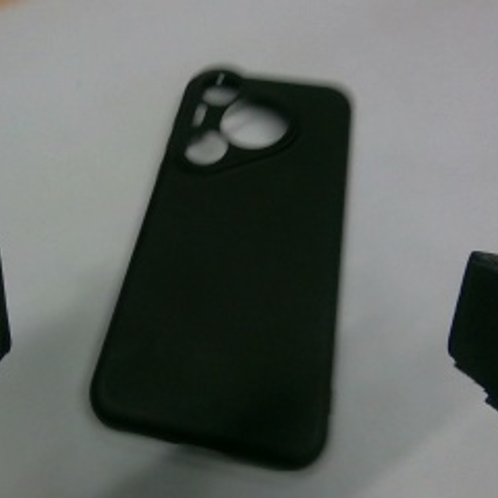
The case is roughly 3.0 in across.
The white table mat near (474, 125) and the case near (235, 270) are 5.3 in apart.
